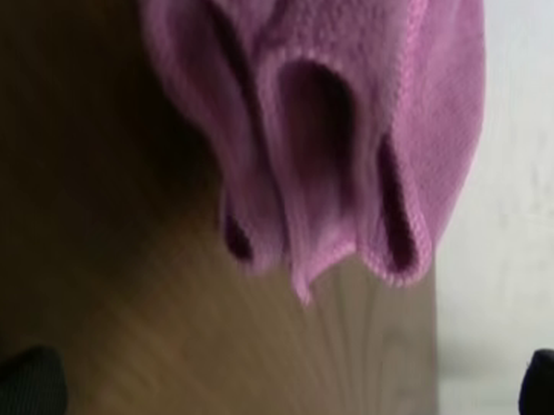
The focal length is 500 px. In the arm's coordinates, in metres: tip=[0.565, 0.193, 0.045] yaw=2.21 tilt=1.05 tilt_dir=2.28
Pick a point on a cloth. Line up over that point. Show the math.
Cloth: at (316, 89)
Where the gripper would land: (94, 291)
Error right in the image ≈ 0.034 m
Error up in the image ≈ 0.047 m
Image right, in the arm's axes = (cos(yaw), sin(yaw)) = (cos(2.21), sin(2.21)) = (-0.597, 0.803)
Image up, in the arm's axes = (-sin(yaw), cos(yaw)) = (-0.803, -0.597)
Move = error right × image right + error up × image up = 0.034 × (-0.597, 0.803) + 0.047 × (-0.803, -0.597) = (-0.058, -0.001) m
Goal = tip + move = (0.565, 0.193) + (-0.058, -0.001) = (0.507, 0.192) m
Distance to move = √((-0.058)² + (-0.001)²) = 0.058 m
Lined up before the move (within 0.02 m)? 0.058 ≥ 0.02, so no
